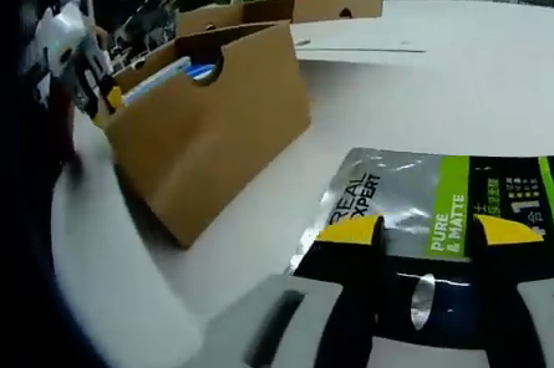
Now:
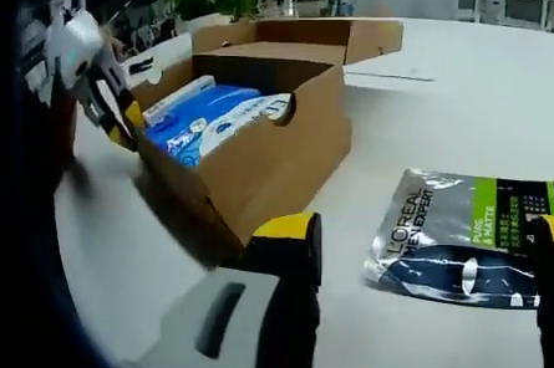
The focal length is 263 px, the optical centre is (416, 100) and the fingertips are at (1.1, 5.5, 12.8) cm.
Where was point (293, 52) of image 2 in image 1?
[261, 24]
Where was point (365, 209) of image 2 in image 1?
[304, 195]
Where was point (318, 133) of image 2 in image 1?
[256, 100]
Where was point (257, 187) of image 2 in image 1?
[173, 155]
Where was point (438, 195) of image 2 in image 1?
[389, 181]
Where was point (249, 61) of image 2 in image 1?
[217, 36]
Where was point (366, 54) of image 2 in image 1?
[326, 14]
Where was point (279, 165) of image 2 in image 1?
[202, 133]
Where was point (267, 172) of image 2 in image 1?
[186, 139]
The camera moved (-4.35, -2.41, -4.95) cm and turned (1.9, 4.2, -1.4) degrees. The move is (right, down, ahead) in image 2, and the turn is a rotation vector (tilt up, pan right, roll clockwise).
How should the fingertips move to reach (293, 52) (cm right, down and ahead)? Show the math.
Same point in image 1: (261, 24)
Lens distortion: too large to triangulate
Estimated depth ~ 29.0 cm
Right of the camera ~ -14.9 cm
Down from the camera ~ -5.8 cm
Offset = (right, down, depth) - fingertips = (-14.9, -5.8, 29.0) - (1.1, 5.5, 12.8) = (-16.0, -11.3, 16.2) cm
Would the fingertips close on that exact spot? no
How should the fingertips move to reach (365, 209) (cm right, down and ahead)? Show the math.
Same point in image 1: (304, 195)
Lens distortion: too large to triangulate
Estimated depth ~ 19.4 cm
Right of the camera ~ -4.1 cm
Down from the camera ~ 8.7 cm
Offset = (right, down, depth) - fingertips = (-4.1, 8.7, 19.4) - (1.1, 5.5, 12.8) = (-5.2, 3.2, 6.6) cm
Would the fingertips close on that exact spot? no
